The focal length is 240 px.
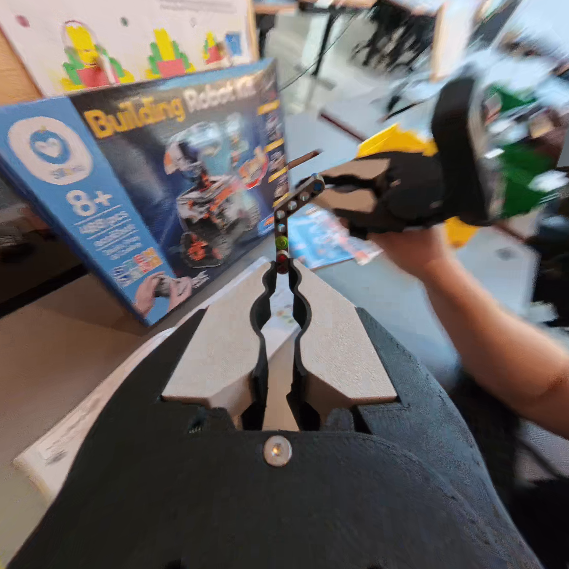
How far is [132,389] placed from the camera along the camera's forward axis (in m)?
0.07

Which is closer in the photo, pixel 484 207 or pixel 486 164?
pixel 486 164

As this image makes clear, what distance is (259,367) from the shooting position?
7.3 centimetres

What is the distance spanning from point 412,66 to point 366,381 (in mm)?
5392

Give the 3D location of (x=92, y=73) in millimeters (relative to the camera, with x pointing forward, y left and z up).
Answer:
(236, 190, 209)

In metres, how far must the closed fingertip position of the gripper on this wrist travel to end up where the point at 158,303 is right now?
0.21

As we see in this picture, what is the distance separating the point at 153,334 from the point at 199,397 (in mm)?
295

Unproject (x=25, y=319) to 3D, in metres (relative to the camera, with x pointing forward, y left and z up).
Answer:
(0.294, 0.320, -0.043)

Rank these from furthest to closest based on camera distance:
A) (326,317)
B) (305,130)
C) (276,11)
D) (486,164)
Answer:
(276,11)
(305,130)
(486,164)
(326,317)

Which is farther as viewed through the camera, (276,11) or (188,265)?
(276,11)

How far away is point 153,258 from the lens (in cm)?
27.1

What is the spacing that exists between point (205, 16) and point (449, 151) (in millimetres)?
345

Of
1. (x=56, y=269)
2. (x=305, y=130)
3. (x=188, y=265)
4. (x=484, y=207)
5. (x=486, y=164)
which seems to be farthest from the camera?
(x=305, y=130)

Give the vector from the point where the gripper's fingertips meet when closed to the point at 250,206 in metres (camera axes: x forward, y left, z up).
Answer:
(0.207, 0.051, 0.104)

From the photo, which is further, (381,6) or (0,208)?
(381,6)

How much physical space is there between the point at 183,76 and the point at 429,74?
4.630ft

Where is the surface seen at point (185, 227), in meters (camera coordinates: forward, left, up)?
(0.288, 0.120, 0.069)

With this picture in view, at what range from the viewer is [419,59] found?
382.2cm

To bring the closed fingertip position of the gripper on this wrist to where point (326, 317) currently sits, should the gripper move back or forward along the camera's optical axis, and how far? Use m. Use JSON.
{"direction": "back", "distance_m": 0.062}

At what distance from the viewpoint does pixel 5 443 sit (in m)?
0.24

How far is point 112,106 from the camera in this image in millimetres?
198

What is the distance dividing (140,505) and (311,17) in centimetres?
616.7

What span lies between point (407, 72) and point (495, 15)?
9.040ft

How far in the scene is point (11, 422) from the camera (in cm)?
24.5

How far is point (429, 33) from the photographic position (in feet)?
10.47

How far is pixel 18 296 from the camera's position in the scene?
0.31m

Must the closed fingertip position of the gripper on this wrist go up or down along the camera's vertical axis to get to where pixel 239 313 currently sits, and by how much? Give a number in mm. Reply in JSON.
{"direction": "down", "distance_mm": 26}
